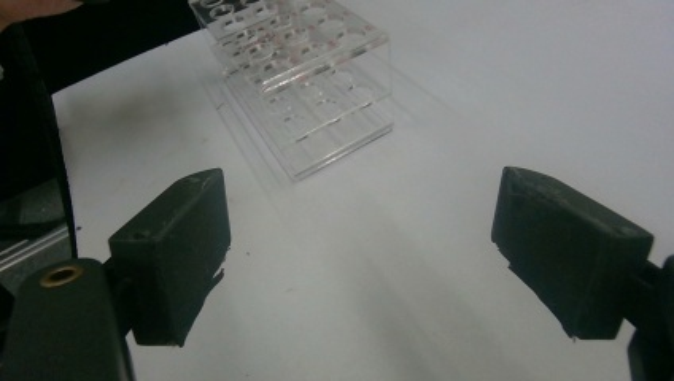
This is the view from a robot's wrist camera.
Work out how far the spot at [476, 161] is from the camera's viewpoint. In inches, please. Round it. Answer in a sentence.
The estimated depth of the spot at [476, 161] from the camera is 9 in.
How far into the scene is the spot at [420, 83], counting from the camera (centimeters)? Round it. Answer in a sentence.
The distance from the camera to the spot at [420, 83] is 27 cm.
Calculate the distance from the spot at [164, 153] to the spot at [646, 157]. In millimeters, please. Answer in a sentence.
The distance from the spot at [164, 153] to the spot at [646, 157] is 320 mm.
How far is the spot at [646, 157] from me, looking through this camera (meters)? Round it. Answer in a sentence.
From the viewpoint of this photo, the spot at [646, 157] is 0.20 m away.
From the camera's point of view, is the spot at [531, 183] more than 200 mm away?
No
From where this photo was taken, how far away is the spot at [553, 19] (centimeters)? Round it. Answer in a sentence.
From where the picture was taken, the spot at [553, 19] is about 29 cm away.
